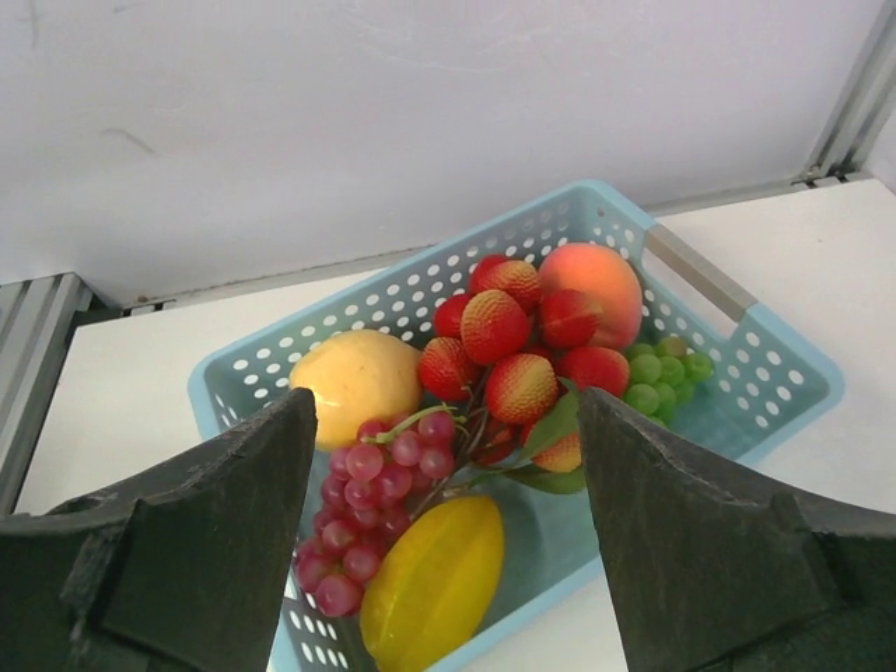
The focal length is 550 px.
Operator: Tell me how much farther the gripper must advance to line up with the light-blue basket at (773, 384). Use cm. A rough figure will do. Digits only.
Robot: 9
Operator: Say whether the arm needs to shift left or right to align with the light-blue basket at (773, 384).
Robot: right
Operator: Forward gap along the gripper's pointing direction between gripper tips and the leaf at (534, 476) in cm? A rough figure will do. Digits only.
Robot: 4
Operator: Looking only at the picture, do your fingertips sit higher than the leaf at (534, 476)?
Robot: yes
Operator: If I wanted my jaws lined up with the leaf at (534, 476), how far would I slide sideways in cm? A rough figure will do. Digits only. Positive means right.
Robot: 5
